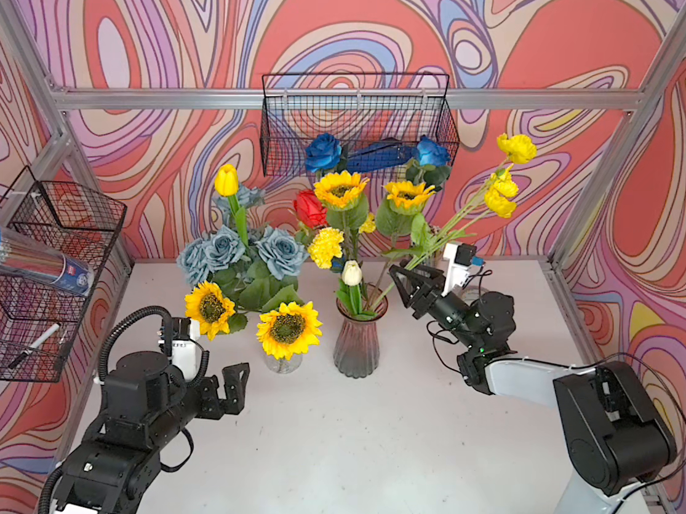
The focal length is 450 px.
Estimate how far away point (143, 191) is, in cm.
109.7
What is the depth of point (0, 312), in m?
0.743
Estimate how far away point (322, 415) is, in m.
0.943
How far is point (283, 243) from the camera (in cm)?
75.1
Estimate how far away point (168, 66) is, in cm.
88.3
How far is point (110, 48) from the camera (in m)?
0.855
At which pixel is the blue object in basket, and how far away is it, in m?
(376, 156), 0.920 m
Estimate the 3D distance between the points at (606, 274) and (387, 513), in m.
0.752
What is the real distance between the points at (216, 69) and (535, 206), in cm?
82.4
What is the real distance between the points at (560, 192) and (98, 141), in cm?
108.7
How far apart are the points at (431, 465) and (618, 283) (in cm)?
59.6
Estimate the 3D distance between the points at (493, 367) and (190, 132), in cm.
78.3
